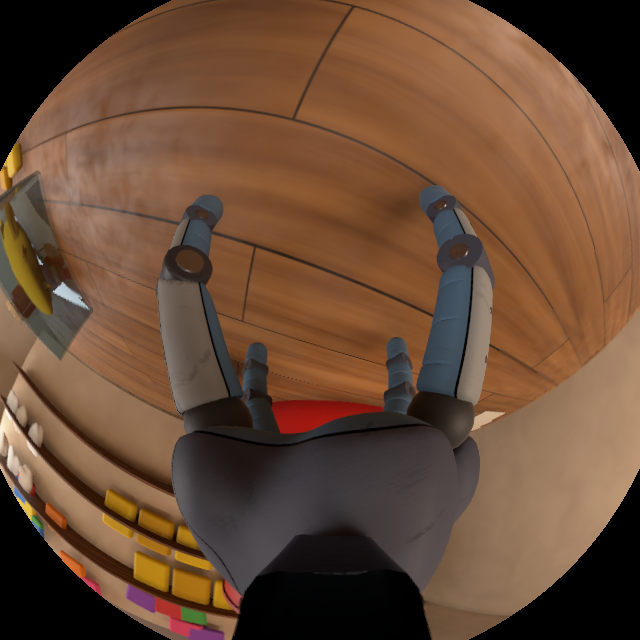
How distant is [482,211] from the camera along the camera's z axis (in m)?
0.099

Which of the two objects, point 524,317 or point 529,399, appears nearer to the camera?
point 524,317

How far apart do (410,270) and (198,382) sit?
14.7 centimetres

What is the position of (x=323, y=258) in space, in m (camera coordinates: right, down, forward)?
(0.002, -0.043, 0.145)

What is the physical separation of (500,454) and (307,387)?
2.150m

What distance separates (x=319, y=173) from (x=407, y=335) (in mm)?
161

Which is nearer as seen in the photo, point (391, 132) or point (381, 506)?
point (381, 506)

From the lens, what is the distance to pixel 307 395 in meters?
0.324

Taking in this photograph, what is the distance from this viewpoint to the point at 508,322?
165mm

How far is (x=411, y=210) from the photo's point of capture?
0.364 ft

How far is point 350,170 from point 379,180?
0.058 feet

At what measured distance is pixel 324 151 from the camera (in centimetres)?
9.2

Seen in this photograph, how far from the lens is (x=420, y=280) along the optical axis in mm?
148

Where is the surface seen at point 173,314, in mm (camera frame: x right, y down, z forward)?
(-40, -2, 48)

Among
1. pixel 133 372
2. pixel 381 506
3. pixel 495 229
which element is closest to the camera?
pixel 381 506

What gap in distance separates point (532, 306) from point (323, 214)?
0.229 meters

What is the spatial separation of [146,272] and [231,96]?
0.183 m

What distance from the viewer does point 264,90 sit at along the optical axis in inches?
2.49

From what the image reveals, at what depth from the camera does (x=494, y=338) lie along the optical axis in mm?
185

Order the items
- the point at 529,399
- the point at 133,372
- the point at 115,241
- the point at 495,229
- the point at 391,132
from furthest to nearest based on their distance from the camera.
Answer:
the point at 133,372
the point at 529,399
the point at 115,241
the point at 495,229
the point at 391,132

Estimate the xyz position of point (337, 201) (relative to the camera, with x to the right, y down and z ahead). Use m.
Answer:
(0.011, -0.071, 0.114)

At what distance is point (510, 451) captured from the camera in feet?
3.460

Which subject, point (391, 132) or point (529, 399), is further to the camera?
point (529, 399)
